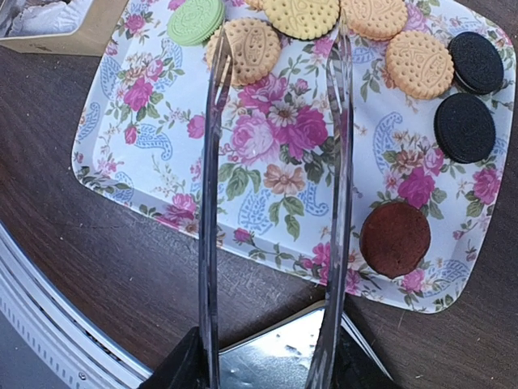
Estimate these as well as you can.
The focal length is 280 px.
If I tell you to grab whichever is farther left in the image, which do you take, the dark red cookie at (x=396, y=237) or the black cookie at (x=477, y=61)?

The dark red cookie

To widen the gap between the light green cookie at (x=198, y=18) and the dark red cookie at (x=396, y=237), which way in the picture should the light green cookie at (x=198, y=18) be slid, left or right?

Left

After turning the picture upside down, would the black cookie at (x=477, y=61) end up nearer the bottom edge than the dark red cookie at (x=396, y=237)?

Yes

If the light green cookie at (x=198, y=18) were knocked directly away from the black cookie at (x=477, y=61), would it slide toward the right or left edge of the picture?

Left

